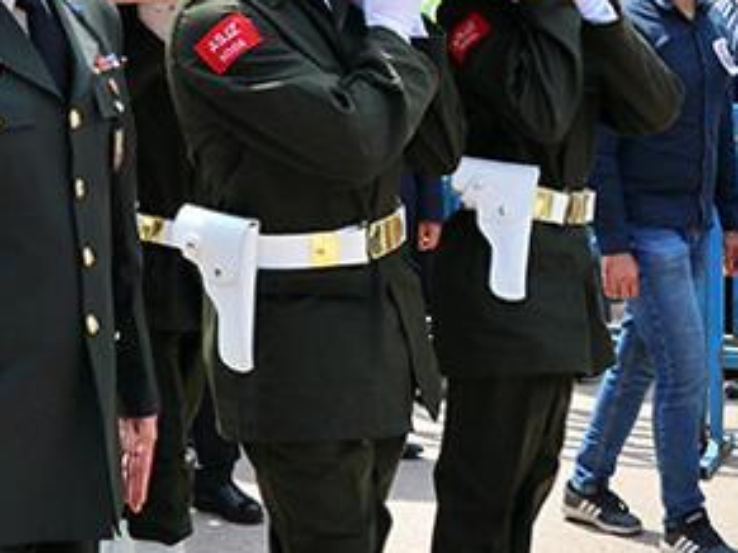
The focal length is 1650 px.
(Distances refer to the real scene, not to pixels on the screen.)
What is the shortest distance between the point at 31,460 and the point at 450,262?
1404 mm

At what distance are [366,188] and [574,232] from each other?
84cm

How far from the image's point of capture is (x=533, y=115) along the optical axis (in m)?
3.72

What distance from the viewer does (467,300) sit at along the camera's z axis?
3799 mm

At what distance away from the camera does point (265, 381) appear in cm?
322

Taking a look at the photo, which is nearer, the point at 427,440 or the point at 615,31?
the point at 615,31

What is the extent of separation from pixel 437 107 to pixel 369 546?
0.95m

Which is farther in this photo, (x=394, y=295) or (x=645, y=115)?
(x=645, y=115)

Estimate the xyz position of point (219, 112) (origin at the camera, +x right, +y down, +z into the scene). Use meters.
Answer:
(-0.28, -0.31, 3.14)

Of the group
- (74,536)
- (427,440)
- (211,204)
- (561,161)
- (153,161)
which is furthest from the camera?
(427,440)

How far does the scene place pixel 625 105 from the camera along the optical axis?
4.00 m

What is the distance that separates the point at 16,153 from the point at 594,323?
1.72 meters

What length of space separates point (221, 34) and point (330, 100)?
25 centimetres

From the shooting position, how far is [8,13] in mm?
2769

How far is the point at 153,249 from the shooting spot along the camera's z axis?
4775mm

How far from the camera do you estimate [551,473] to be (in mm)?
3929

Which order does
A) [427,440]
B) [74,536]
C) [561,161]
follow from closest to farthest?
[74,536] < [561,161] < [427,440]

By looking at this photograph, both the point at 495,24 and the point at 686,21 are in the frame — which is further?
the point at 686,21

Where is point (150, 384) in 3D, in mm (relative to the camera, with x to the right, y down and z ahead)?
(-408, 201, 3126)

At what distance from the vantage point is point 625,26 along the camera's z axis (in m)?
3.90

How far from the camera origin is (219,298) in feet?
10.7

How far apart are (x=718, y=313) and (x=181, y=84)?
3757 millimetres

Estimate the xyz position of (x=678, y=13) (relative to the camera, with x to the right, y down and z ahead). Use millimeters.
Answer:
(983, -834, 5190)
